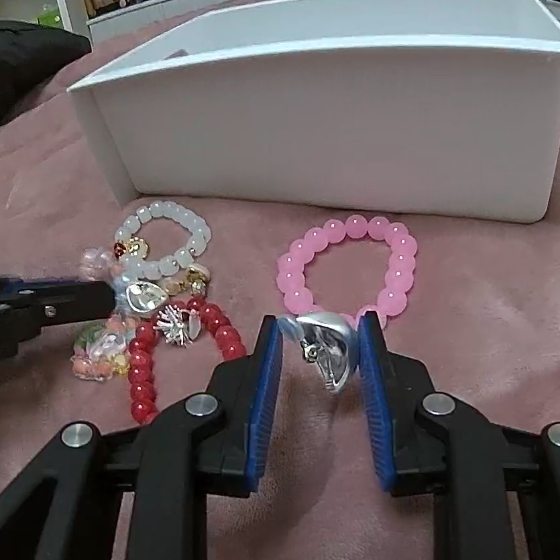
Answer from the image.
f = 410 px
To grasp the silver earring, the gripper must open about 2.2 centimetres.
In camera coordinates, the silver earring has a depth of 11.4 centimetres.
